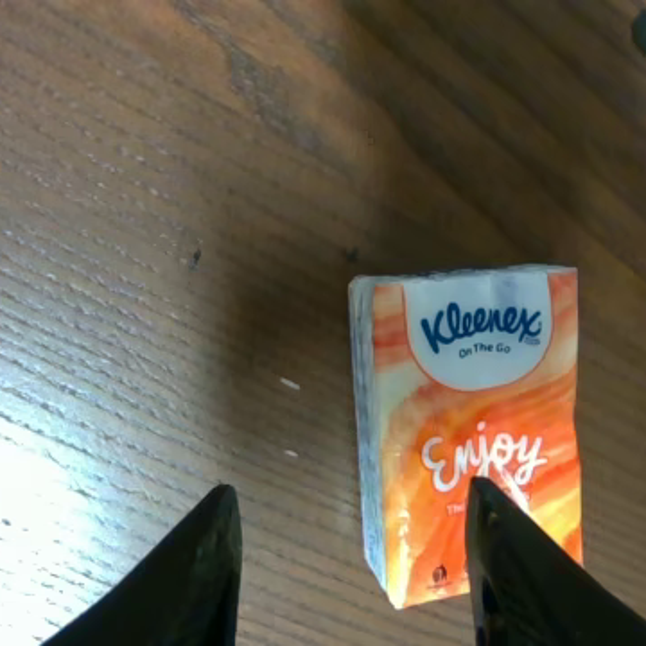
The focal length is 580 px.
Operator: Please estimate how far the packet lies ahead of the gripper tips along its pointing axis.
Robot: 4 centimeters
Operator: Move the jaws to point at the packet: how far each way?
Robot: right 3 centimeters and up 2 centimeters
